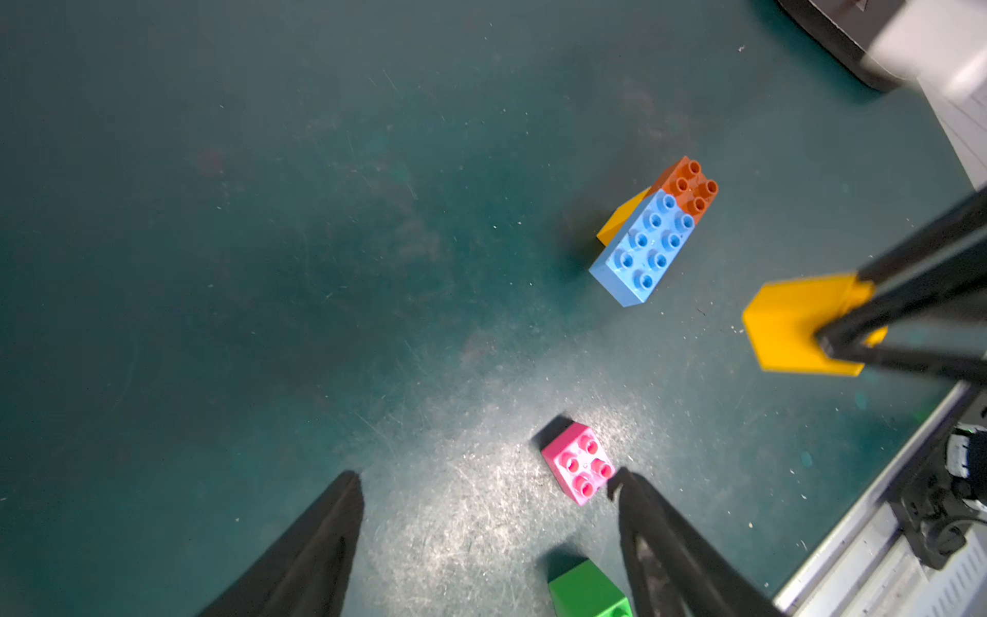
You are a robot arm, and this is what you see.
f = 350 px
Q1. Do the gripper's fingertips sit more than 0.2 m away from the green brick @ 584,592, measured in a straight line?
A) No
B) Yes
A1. A) No

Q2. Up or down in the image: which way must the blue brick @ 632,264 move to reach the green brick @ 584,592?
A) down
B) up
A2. A) down

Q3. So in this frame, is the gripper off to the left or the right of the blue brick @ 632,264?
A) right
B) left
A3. B) left

